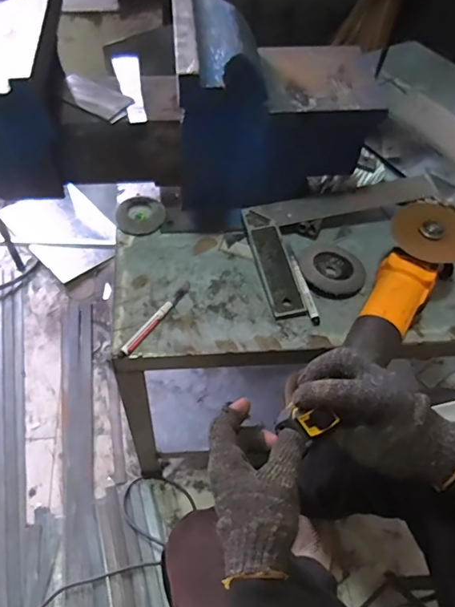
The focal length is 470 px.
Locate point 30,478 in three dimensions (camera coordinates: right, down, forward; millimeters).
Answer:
(-434, 385, 994)

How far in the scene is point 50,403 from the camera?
109.7 cm

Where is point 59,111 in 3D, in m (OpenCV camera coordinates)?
(-0.215, -0.243, 0.589)

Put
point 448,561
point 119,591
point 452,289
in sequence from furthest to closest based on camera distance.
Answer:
point 119,591, point 452,289, point 448,561

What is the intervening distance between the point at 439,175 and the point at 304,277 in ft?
0.98

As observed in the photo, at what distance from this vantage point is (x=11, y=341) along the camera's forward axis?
117.5 cm

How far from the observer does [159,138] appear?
62.1 cm

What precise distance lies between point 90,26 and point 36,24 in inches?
42.93

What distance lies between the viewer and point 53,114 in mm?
572

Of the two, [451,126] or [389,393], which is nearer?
[389,393]

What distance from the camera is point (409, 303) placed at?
600 mm

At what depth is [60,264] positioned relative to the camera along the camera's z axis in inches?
52.54

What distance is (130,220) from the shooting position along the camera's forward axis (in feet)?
2.29

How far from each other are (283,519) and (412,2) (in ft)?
5.32

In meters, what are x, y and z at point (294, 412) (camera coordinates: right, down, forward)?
(0.064, 0.107, 0.461)

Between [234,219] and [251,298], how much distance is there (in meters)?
0.15

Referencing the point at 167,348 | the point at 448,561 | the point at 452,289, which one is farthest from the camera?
the point at 452,289

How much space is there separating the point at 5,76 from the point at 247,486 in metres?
0.47

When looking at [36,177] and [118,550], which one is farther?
[118,550]

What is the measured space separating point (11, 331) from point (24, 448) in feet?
1.06

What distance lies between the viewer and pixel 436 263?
1.984 ft

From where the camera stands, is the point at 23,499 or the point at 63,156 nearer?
the point at 63,156

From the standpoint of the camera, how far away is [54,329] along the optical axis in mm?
1209
